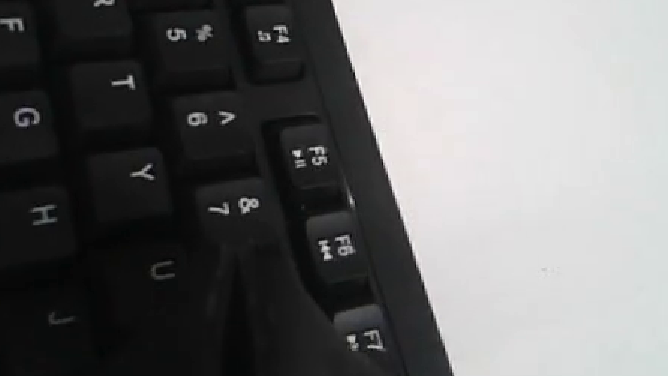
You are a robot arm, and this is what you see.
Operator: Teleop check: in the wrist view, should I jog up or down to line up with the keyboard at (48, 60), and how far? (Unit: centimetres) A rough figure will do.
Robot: 4 up
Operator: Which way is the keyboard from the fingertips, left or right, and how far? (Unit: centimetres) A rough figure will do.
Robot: 4 to the left
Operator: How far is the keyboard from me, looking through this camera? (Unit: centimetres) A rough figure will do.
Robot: 14
